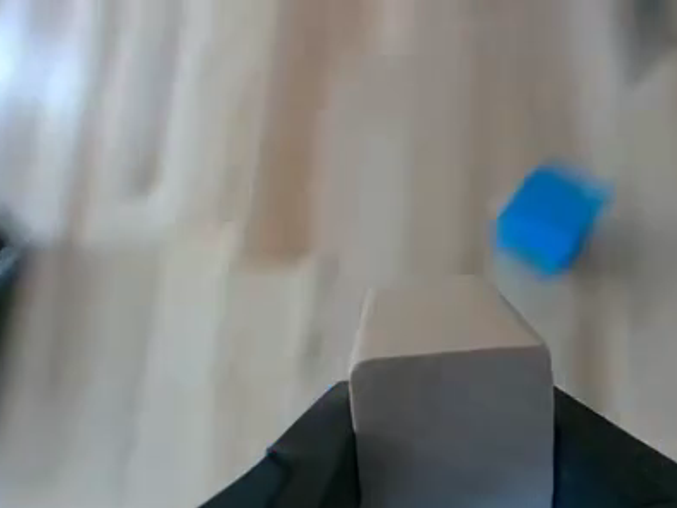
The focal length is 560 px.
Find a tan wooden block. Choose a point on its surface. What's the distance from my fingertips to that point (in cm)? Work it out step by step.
Where the fingertips would meet: pixel (442, 411), depth ≈ 11.0 cm
Tan wooden block: pixel (451, 404), depth ≈ 8.2 cm
Ahead = object depth − fingertip depth = 8.2 − 11.0 = -2.8 cm
Right of the fingertips ≈ -0.1 cm
Down from the fingertips ≈ -0.6 cm
Distance = √(ahead² + right² + down²) = √((-2.8)² + (-0.1)² + (-0.6)²) = 2.9 cm
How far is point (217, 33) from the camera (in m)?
0.321
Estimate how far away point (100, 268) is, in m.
0.295
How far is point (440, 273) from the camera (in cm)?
25.2
